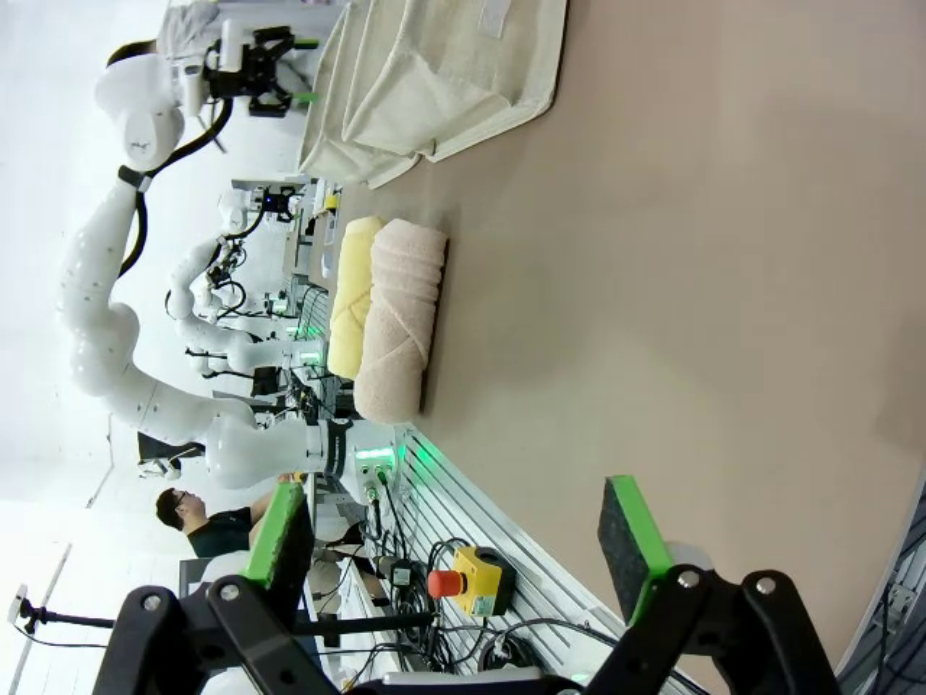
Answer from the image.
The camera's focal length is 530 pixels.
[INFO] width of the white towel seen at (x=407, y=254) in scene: 69 mm
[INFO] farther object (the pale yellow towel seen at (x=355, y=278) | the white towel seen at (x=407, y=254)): the pale yellow towel
